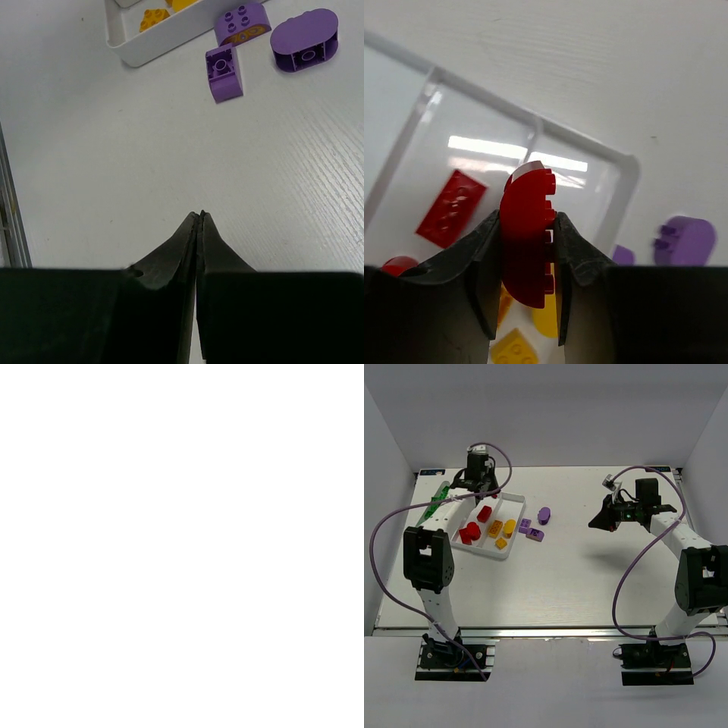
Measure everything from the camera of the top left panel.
<question>What is the distance between the camera and the small purple lego at (223,73)? A rough figure will do.</question>
<answer>12 inches</answer>
<question>is the purple oval lego at (305,39) thinner than 3.3 inches across</question>
<answer>yes</answer>
<question>How far away from the viewer does the purple oval lego at (305,39) sit? A rough figure will do.</question>
<answer>11 inches</answer>
<question>Estimate the distance between the camera and the studded purple lego at (241,23). A rough figure will do.</question>
<answer>13 inches</answer>
